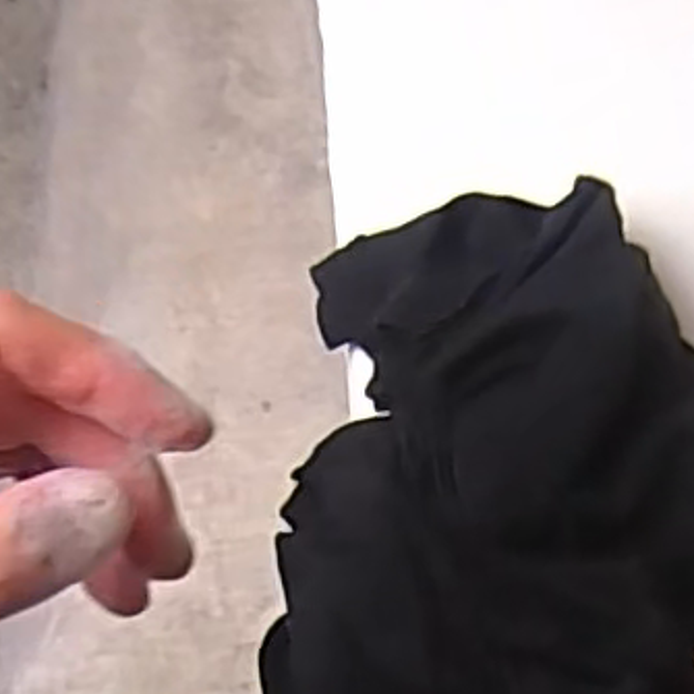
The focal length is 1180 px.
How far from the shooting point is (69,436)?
0.266m

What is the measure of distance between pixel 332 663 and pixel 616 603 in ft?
0.204

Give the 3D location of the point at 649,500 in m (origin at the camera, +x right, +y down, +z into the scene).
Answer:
(0.069, 0.035, 0.262)

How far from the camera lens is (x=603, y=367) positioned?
10.41 inches

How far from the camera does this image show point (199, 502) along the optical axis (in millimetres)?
723

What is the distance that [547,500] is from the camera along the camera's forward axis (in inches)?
10.09

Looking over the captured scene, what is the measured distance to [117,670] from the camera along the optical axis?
689mm

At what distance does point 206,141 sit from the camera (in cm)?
83.1

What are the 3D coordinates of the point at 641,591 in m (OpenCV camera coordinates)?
(0.065, 0.054, 0.253)

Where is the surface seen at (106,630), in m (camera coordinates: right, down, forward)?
(-0.135, 0.163, 0.701)

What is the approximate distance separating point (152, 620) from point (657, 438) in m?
0.485

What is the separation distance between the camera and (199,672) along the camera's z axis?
2.231 feet

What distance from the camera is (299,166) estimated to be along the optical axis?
0.808m

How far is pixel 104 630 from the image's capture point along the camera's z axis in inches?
27.61
